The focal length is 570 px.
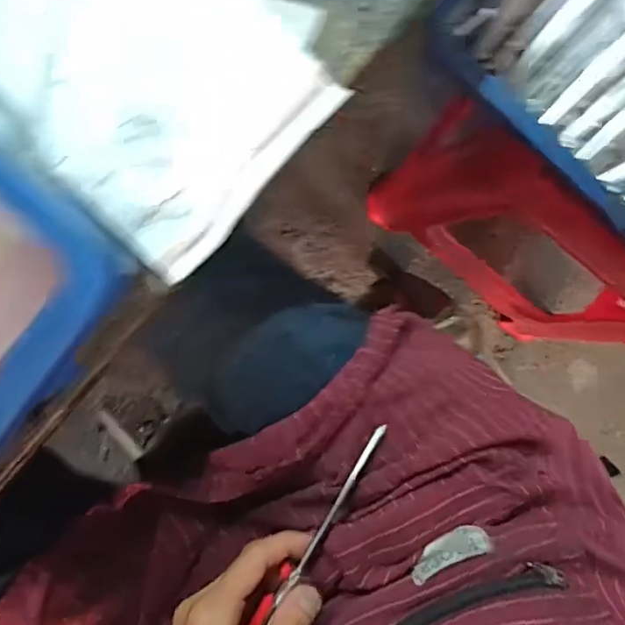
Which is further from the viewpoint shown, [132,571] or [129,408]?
[129,408]

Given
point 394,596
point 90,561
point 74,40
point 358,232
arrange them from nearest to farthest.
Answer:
point 74,40
point 394,596
point 90,561
point 358,232

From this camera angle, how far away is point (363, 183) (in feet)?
2.975

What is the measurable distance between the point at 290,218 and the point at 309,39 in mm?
630

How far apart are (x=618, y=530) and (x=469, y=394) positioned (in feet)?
0.422

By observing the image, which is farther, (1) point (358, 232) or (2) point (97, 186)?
(1) point (358, 232)

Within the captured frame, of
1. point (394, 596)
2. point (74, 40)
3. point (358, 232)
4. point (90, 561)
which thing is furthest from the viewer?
point (358, 232)

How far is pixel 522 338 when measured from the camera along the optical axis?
92.1 cm

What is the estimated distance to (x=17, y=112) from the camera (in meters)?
0.255

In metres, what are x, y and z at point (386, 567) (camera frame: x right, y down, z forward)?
(0.047, 0.158, 0.375)

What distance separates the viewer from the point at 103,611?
410mm

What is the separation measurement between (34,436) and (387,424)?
0.204 m

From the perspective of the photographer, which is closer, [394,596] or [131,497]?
[394,596]

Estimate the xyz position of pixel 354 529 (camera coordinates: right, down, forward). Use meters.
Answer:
(0.028, 0.137, 0.381)

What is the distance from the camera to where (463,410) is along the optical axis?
0.388m

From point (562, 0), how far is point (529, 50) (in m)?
0.036

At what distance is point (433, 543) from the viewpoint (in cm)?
37.1

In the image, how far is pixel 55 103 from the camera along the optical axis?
0.260 meters

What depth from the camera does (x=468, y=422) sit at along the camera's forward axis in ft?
1.254

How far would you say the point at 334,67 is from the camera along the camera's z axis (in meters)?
0.278

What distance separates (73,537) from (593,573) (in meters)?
0.341

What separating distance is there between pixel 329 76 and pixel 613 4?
0.230 meters

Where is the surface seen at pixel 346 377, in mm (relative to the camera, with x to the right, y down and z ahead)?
(22, 38, 362)
